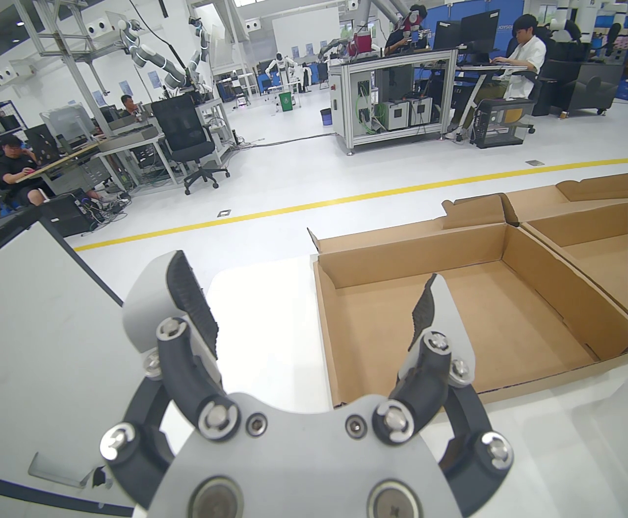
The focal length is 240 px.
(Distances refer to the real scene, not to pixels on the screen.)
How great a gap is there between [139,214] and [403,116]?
3354 millimetres

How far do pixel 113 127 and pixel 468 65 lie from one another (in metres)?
5.09

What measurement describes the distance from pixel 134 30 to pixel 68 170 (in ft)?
6.42

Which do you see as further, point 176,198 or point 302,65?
point 302,65

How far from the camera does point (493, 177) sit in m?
1.99

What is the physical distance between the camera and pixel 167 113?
267.8cm

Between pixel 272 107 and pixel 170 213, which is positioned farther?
pixel 272 107

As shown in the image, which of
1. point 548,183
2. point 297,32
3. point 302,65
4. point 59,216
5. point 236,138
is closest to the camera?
point 548,183

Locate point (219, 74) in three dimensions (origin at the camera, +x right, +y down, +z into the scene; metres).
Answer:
(-2.008, -4.353, 5.206)

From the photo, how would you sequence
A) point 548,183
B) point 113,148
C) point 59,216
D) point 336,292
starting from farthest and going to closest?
point 113,148, point 59,216, point 548,183, point 336,292

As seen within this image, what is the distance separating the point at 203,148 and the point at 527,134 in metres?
3.91

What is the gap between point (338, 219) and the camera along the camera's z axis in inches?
74.89

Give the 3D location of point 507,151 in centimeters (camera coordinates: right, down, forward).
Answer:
(212.3, -116.5, 233.1)

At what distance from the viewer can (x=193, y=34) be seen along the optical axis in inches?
142.22

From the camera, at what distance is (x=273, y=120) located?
484.3 cm

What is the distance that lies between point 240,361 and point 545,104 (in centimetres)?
509.9

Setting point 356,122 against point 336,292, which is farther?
point 356,122

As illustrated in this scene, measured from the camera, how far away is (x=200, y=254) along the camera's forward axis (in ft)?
6.14

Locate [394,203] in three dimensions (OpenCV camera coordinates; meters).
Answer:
(0.739, -0.487, 1.938)

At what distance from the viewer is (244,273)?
1.590 ft

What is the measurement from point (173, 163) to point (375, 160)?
9.279ft

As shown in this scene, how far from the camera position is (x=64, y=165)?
2.85 meters

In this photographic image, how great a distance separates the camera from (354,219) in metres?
1.88
